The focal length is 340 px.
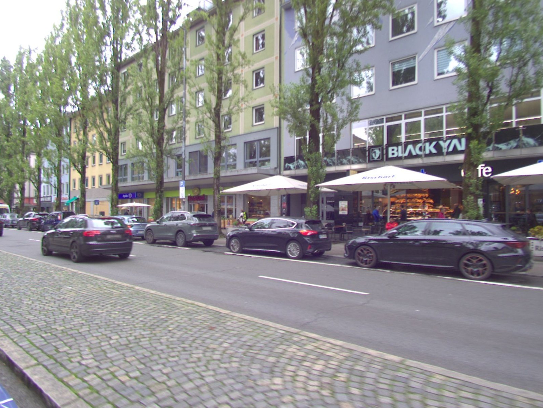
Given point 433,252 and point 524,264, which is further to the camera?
point 433,252

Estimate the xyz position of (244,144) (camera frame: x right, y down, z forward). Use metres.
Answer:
(-2.25, -4.76, 27.84)

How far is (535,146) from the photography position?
15.5 meters

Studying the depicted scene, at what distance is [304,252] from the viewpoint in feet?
37.5

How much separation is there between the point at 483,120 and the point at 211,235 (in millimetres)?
11465

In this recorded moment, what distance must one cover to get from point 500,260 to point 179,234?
11.8 meters

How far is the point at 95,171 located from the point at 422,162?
138ft

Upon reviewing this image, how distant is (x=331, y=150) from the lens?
681 inches

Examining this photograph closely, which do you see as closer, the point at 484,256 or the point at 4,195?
the point at 484,256

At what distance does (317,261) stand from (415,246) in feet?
10.6

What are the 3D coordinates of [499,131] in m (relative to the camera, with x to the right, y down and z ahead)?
(8.45, -2.63, 13.24)

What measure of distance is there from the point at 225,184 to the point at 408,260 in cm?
2131

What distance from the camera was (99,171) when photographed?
44.3m

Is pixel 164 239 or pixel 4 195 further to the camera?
pixel 4 195

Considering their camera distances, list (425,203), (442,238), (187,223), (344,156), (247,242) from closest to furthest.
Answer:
(442,238) → (247,242) → (187,223) → (344,156) → (425,203)

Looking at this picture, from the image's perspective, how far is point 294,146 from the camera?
2498 centimetres

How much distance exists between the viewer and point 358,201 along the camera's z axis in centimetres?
2259

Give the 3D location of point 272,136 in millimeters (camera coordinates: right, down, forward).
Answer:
(4, -4989, 25981)

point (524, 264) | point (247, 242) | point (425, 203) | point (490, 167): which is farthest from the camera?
point (425, 203)

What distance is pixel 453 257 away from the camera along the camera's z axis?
8.73m

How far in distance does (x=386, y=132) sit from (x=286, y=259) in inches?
710

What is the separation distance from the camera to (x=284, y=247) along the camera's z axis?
38.5ft

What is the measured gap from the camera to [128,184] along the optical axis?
35789 mm
